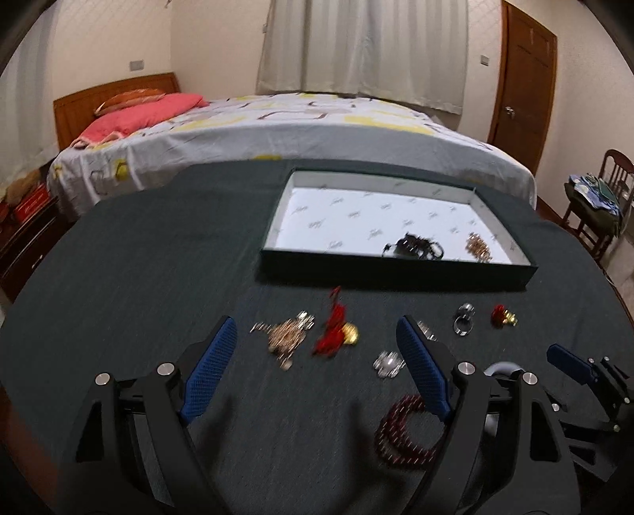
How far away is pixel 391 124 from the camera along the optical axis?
0.583 meters

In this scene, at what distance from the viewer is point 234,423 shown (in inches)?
5.11

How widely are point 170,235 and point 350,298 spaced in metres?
0.243

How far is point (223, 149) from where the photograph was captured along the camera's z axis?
0.582m

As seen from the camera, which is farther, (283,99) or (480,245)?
(283,99)

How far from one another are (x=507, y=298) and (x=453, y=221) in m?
0.154

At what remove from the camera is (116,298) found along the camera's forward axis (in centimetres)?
19.8

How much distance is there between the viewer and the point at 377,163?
550 mm

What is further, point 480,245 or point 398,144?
point 398,144

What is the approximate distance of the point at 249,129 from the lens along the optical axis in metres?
0.564

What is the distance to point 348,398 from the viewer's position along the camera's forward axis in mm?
150

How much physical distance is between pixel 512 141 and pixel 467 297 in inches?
97.51

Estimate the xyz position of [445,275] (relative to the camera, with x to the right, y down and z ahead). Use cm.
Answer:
(12.9, 2.0, 22.3)

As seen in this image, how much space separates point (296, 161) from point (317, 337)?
463 mm

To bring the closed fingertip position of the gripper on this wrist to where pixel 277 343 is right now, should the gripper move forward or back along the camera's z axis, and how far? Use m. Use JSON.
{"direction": "forward", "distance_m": 0.046}

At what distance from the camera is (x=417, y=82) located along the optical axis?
140.5 centimetres

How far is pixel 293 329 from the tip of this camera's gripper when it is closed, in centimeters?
6.5

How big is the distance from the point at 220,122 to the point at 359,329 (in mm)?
740

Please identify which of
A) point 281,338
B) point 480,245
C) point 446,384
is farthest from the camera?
point 480,245

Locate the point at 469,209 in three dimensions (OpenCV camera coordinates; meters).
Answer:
(0.269, -0.083, 0.368)

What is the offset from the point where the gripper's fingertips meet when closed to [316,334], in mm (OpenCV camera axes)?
(-1, 29, 60)

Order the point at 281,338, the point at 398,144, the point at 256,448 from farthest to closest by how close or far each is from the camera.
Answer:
the point at 398,144 > the point at 281,338 > the point at 256,448

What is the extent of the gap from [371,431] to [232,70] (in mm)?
2278

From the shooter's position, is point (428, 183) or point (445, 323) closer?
point (445, 323)

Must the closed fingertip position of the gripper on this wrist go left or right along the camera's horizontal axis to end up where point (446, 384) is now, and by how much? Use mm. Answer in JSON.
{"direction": "right", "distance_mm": 42}

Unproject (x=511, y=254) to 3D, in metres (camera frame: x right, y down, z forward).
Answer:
(0.273, -0.001, 0.265)

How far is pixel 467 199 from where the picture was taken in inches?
14.78
